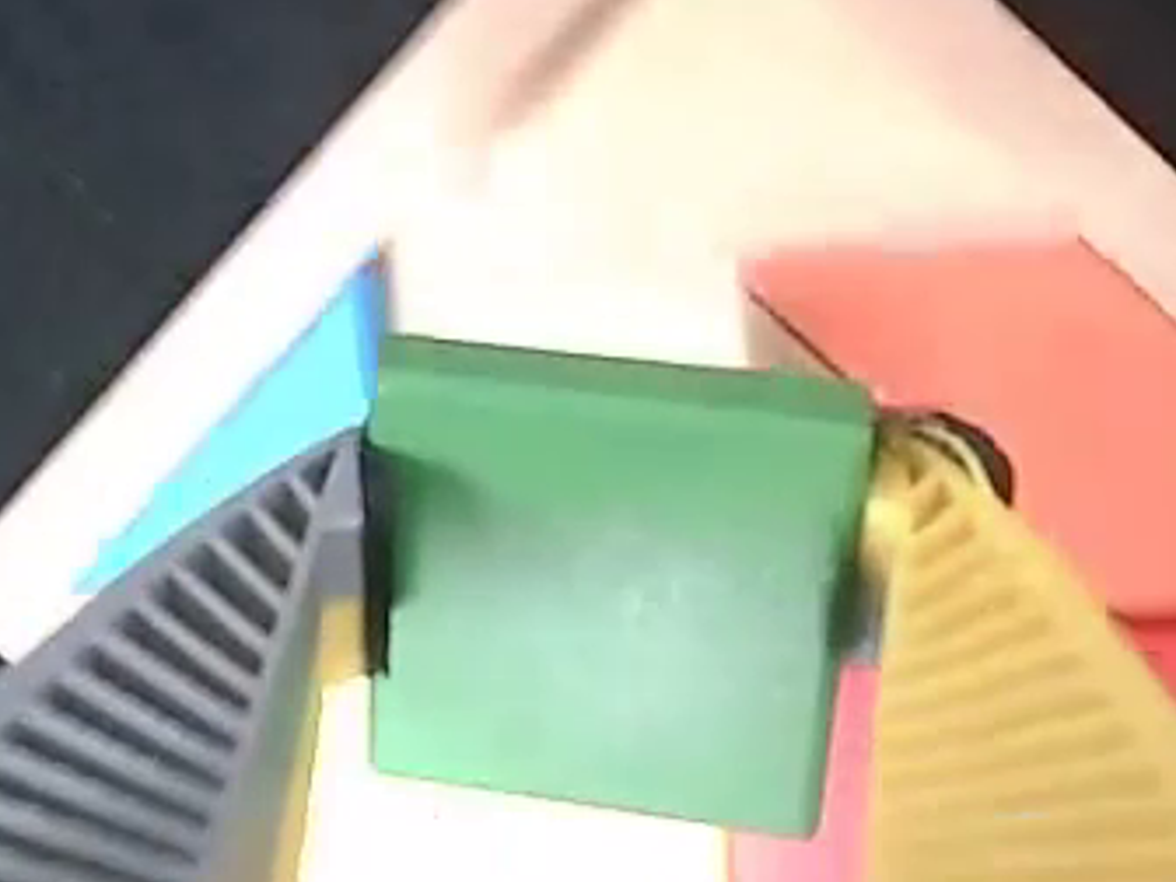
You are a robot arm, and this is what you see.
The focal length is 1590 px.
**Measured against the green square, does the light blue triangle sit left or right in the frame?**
left

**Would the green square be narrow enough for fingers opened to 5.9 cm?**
yes

